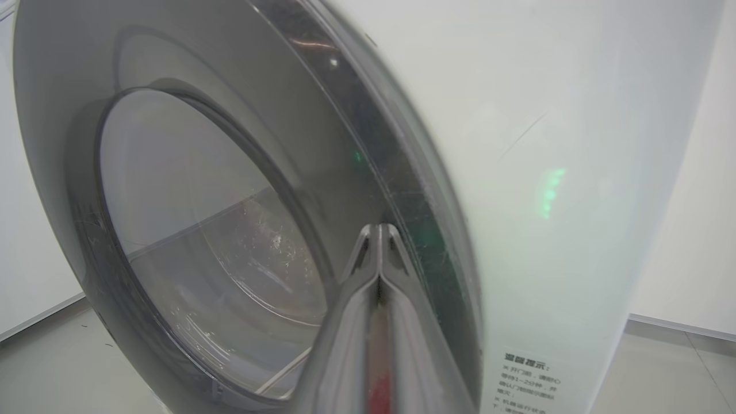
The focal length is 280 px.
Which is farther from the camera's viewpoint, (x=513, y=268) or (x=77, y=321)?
(x=77, y=321)

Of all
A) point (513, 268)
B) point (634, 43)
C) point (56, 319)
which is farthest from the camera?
point (56, 319)

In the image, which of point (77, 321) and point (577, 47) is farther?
point (77, 321)

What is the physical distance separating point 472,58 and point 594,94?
0.137 feet

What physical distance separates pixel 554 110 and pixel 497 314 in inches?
3.52

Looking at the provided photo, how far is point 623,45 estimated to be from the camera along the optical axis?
84 millimetres

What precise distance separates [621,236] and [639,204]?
0.042 ft

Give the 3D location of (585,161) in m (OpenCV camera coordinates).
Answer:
(0.075, -0.015, 0.096)

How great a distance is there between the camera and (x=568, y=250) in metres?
0.108

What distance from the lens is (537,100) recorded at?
0.098 m

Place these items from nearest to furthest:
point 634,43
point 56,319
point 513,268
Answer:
point 634,43
point 513,268
point 56,319

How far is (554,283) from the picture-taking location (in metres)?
0.115

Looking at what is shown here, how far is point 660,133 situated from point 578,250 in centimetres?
4.7

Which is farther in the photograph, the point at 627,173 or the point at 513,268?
the point at 513,268

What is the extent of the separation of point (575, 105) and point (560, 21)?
27 mm

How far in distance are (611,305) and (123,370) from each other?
929mm

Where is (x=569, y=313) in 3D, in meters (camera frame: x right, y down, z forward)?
(0.084, 0.045, 0.116)

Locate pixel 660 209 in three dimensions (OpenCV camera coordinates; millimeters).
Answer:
(99, 1, 92)

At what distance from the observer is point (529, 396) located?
0.461 ft

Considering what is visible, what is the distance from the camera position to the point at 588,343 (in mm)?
118

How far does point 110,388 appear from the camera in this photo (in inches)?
23.73

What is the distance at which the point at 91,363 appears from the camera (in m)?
0.660

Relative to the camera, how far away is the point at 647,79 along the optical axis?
0.275 ft
